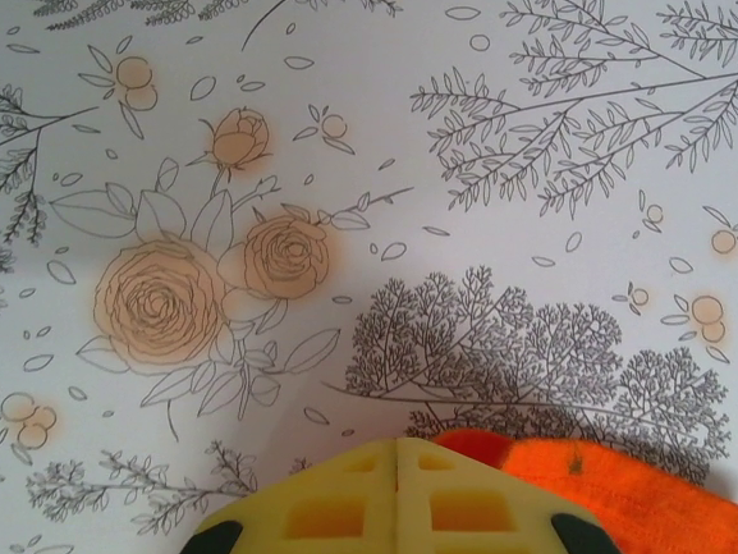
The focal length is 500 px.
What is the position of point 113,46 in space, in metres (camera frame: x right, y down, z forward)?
(-0.079, -0.071, 0.156)

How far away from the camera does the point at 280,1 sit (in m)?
0.159

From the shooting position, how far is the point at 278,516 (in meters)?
0.065

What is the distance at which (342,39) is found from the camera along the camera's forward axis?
0.160 metres

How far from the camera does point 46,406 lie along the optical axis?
15.3 cm

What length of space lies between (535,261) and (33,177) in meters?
0.159

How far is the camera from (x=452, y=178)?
161 mm

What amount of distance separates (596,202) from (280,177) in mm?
104

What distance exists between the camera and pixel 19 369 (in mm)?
153

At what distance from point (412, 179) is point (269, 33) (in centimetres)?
6.5

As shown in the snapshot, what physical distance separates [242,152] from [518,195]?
9.0 cm

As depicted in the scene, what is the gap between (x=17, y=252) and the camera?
0.504ft

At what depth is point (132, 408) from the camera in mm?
154

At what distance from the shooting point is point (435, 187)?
0.160 meters

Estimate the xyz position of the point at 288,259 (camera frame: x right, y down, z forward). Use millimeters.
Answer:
(-25, -6, 157)

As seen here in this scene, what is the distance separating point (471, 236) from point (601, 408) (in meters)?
0.072

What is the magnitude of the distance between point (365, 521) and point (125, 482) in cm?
12.0

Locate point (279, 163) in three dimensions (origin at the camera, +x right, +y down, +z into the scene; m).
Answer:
(-0.028, -0.036, 0.158)
